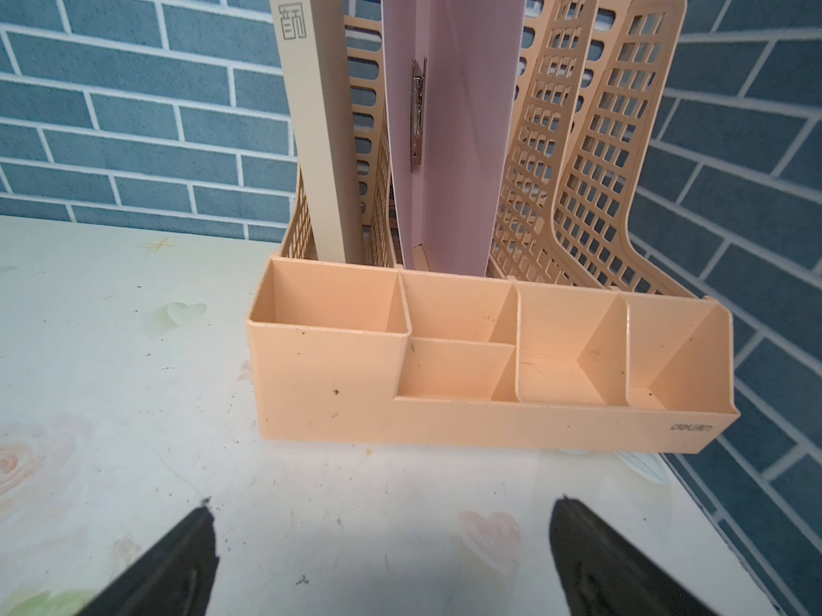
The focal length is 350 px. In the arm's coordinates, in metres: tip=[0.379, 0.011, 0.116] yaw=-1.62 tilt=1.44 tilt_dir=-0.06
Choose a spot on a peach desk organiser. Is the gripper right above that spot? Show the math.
Peach desk organiser: at (493, 421)
Where the gripper would land: below the image
Gap right in the image: about 0.087 m
Gap up in the image: about 0.106 m
Image right, in the arm's axes = (cos(yaw), sin(yaw)) = (cos(-1.62), sin(-1.62)) = (-0.049, -0.999)
Image up, in the arm's axes = (-sin(yaw), cos(yaw)) = (0.999, -0.049)
Move = gap right * image right + gap up * image up = 0.087 * (-0.049, -0.999) + 0.106 * (0.999, -0.049) = (0.102, -0.092) m
Goal = tip + move = (0.379, 0.011) + (0.102, -0.092) = (0.481, -0.081) m
Distance to move = sqrt(0.102^2 + (-0.092)^2) = 0.137 m
Lined up (within 0.02 m)? 0.137 >= 0.02, so no
